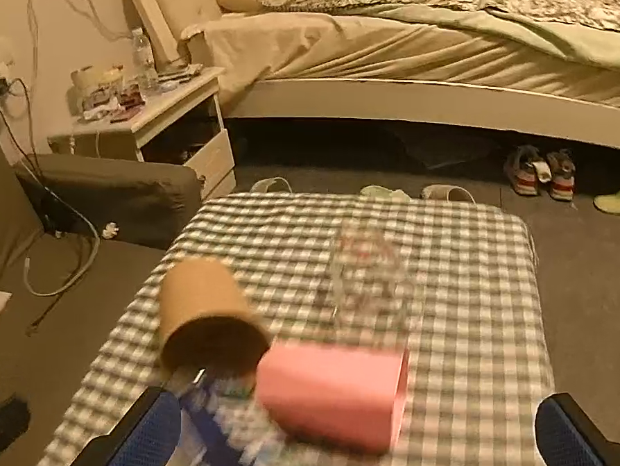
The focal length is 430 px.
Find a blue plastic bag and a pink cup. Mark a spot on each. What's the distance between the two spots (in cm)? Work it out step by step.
Blue plastic bag: pixel (243, 463), depth ≈ 20.9 cm
Pink cup: pixel (336, 401), depth ≈ 25.3 cm
Difference across the image ≈ 5.5 cm
Depth difference = 25.3 − 20.9 = 4.4 cm
Distance = √(difference across the image² + depth difference²) = √(5.5² + 4.4²) = 7.0 cm
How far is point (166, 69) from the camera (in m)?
1.23
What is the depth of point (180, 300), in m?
0.28
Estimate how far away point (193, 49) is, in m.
1.32
